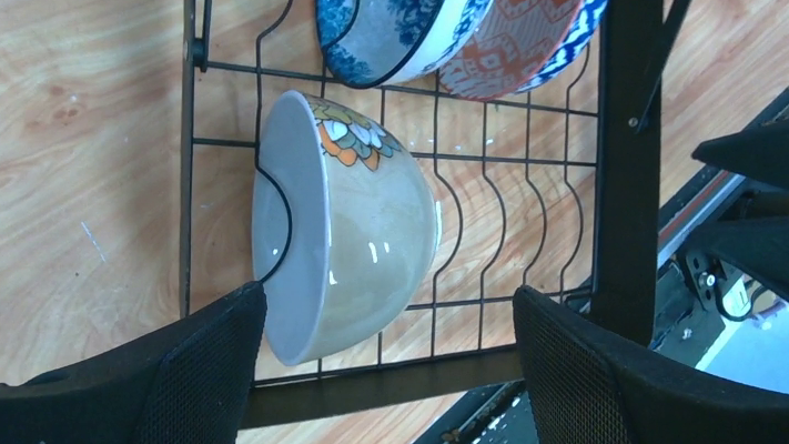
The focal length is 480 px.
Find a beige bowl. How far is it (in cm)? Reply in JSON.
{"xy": [343, 283], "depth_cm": 16.3}
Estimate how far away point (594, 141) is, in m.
0.353
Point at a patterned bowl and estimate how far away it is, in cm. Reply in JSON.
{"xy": [513, 44], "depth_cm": 25.2}
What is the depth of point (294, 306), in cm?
18.3
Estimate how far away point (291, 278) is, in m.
0.188
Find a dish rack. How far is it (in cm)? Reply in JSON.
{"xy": [614, 248], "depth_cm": 33.8}
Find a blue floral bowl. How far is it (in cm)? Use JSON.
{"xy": [402, 8], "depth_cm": 26.3}
